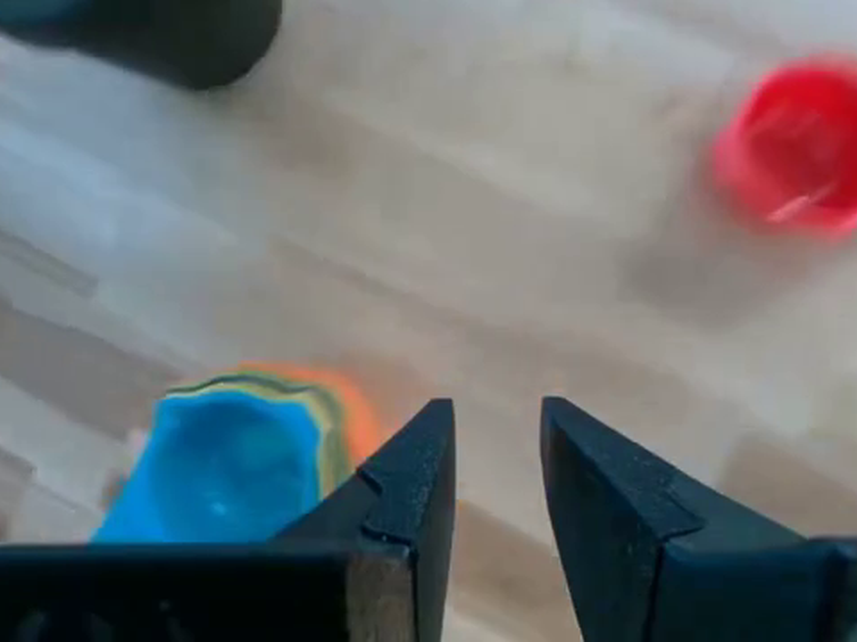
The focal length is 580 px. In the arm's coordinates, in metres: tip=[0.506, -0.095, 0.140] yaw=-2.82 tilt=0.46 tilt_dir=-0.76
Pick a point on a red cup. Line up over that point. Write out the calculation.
Red cup: at (804, 152)
Where the gripper would land: (550, 379)
Gap right in the picture ~ 0.099 m
Gap up in the picture ~ 0.089 m
Picture right, in the arm's axes = (cos(yaw), sin(yaw)) = (cos(-2.82), sin(-2.82)) = (-0.949, -0.316)
Picture up, in the arm's axes = (-sin(yaw), cos(yaw)) = (0.316, -0.949)
Move = gap right * picture right + gap up * picture up = 0.099 * (-0.949, -0.316) + 0.089 * (0.316, -0.949) = (-0.066, -0.116) m
Goal = tip + move = (0.506, -0.095) + (-0.066, -0.116) = (0.440, -0.211) m
Length of the move = sqrt((-0.066)**2 + (-0.116)**2) = 0.133 m
Lined up before moving (within 0.02 m)? 0.133 >= 0.02, so no
